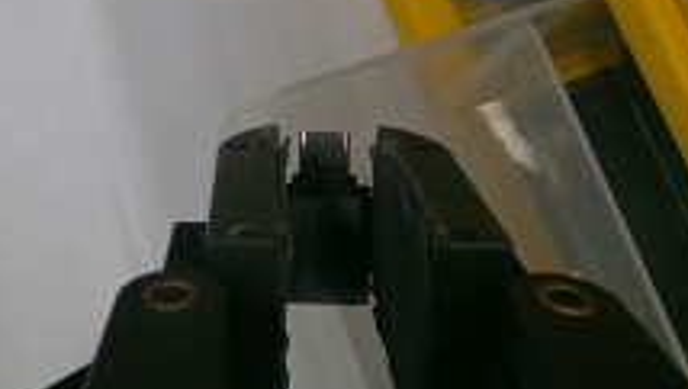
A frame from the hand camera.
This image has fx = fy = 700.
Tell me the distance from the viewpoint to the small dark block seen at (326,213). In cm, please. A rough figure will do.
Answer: about 9 cm
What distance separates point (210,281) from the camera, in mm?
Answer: about 70 mm
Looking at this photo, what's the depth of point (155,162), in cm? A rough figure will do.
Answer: about 25 cm
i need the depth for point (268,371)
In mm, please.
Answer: about 75 mm
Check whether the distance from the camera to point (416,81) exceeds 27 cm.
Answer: no
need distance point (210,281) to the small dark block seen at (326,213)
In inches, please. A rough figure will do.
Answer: about 1 in
